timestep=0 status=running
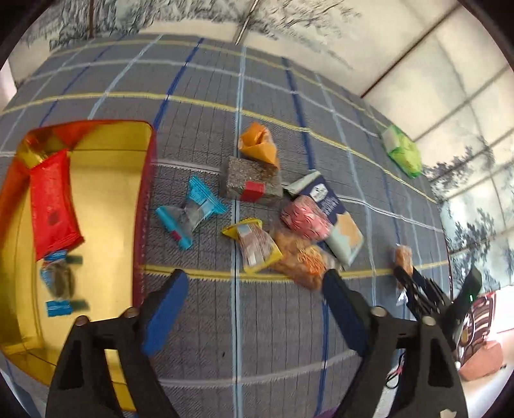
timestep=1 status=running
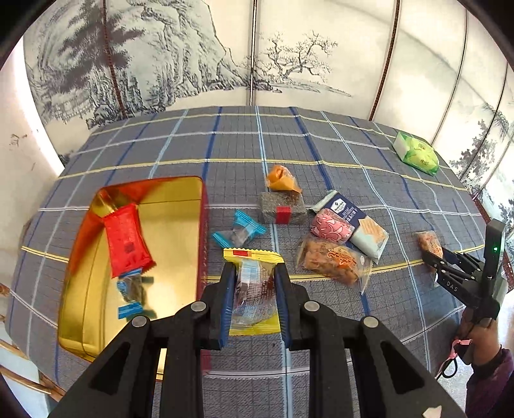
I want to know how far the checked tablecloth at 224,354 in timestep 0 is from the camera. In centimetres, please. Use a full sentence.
The camera sees the checked tablecloth at 224,354 in timestep 0 at a depth of 15.1 centimeters.
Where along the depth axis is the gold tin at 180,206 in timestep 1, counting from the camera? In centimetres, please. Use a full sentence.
The gold tin at 180,206 in timestep 1 has a depth from the camera of 27.8 centimeters.
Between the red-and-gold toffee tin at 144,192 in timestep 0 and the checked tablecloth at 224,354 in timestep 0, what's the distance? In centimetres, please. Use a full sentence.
The distance from the red-and-gold toffee tin at 144,192 in timestep 0 to the checked tablecloth at 224,354 in timestep 0 is 15.6 centimeters.
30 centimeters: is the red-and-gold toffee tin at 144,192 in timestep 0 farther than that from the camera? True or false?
False
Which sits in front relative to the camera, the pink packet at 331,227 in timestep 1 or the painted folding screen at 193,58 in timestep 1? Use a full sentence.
Out of the pink packet at 331,227 in timestep 1 and the painted folding screen at 193,58 in timestep 1, closest to the camera is the pink packet.
